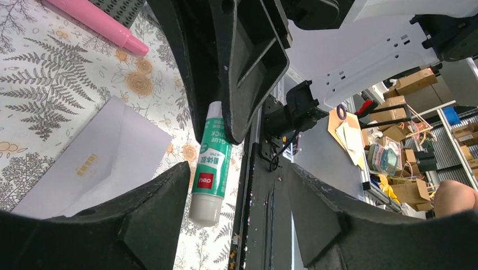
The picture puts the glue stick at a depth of 141 millimeters.
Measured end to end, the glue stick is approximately 71 millimeters.
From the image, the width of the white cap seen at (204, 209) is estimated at 17 millimeters.
